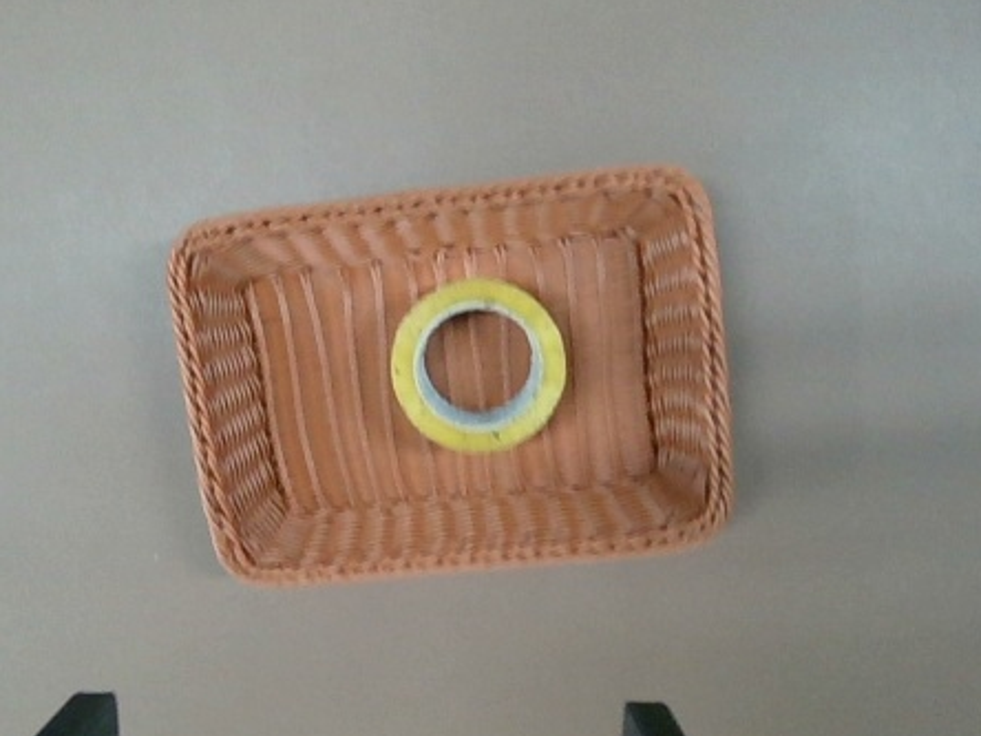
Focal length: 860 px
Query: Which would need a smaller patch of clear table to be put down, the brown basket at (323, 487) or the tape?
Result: the tape
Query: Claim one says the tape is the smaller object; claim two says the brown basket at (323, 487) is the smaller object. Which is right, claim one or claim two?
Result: claim one
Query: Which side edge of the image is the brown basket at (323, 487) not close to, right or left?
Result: right
